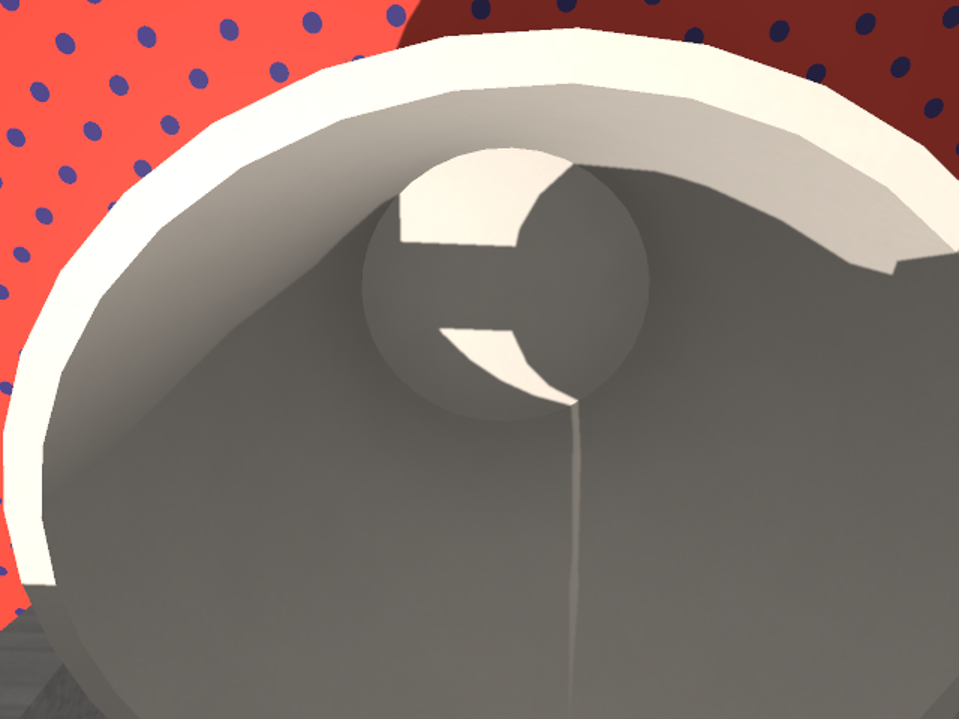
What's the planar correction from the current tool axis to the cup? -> Shift 0.0 in left and 0.4 in up.
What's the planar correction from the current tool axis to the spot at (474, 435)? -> Shift 0.3 in left and 0.2 in up.
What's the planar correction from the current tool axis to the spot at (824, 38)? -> Shift 2.1 in right and 3.1 in up.
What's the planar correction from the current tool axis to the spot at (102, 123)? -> Shift 3.0 in left and 2.5 in up.
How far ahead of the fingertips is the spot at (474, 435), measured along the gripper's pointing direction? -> 0.7 in ahead.
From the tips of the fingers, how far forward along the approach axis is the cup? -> Looks like 0.9 in.
